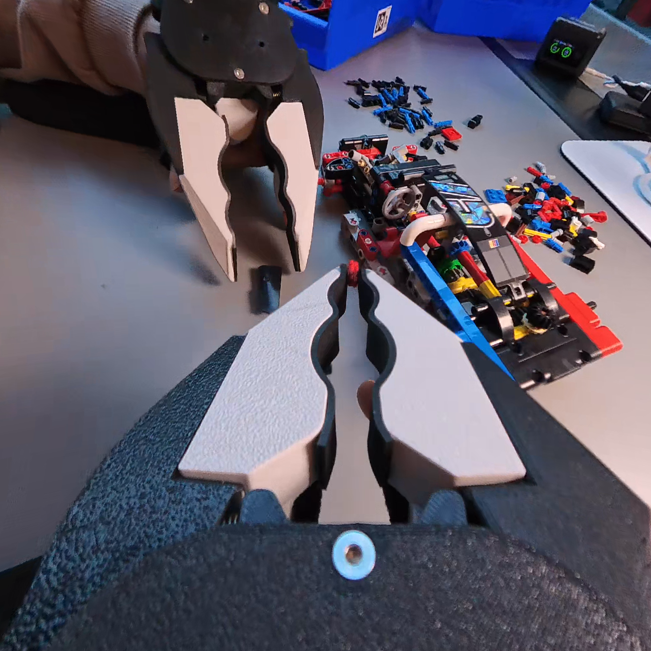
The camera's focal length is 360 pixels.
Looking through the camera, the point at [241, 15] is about 19.4 cm away.
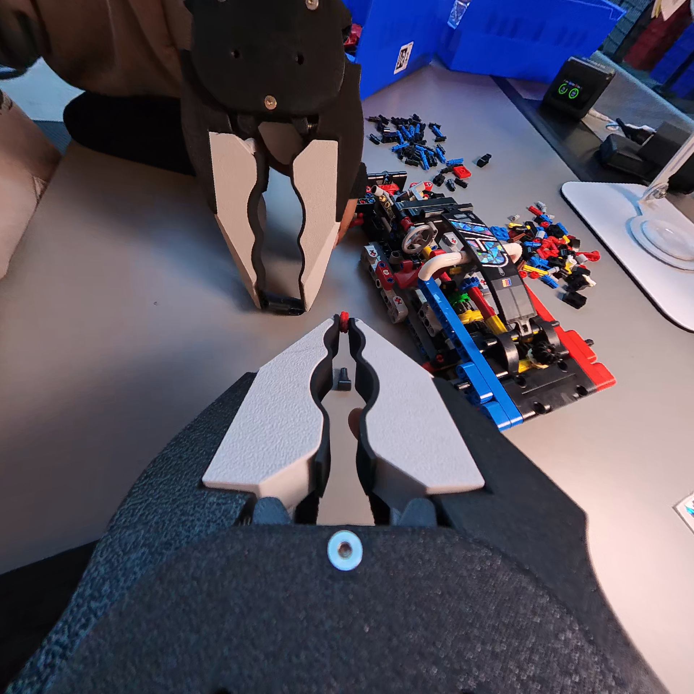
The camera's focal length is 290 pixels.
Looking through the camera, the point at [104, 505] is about 14.3 cm away.
